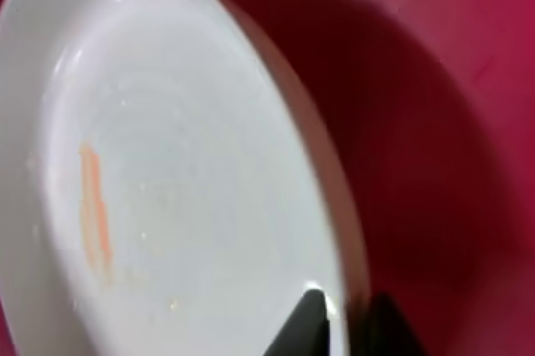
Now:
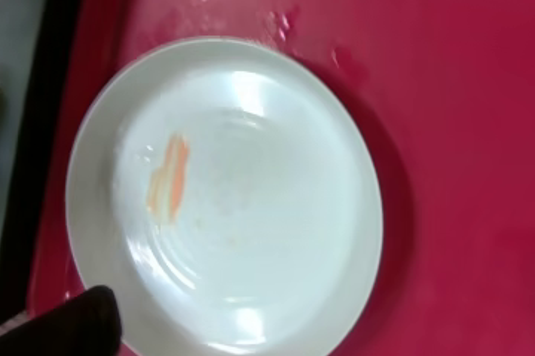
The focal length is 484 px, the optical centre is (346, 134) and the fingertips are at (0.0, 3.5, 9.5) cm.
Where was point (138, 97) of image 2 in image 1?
[34, 108]
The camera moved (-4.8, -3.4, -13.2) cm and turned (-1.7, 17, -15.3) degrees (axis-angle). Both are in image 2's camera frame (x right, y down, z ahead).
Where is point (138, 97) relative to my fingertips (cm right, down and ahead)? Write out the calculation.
In image 1: (34, 108)
Lens distortion: small
Corrected for the turn = (34, 108) rotated by (1.7, -17, 15.3) degrees = (-199, -45)
Parallax in x = -199 - 138 = -337 px
Pixels from centre = -199 - 346 = -545 px
Depth = (focal length * move right - pixels from centre * move ahead) / parallax = (484 * (-4.8) - (-545) * (-13.2)) / (-337) = (-2323.2 - 7194) / (-337) = -9517.2 / (-337) = 28.2 cm
Right of the camera = (x - centre x) * depth / focal length = (138 - 346) * 28.2 / 484 = -12.1 cm
Down from the camera = (y - centre y) * depth / focal length = (97 - 134) * 28.2 / 484 = -2.2 cm
Offset = (right, down, depth) - fingertips = (-12.1, -2.2, 28.2) - (0.0, 3.5, 9.5) = (-12.1, -5.7, 18.7) cm
If I closed now, would that point be between the fingertips? no
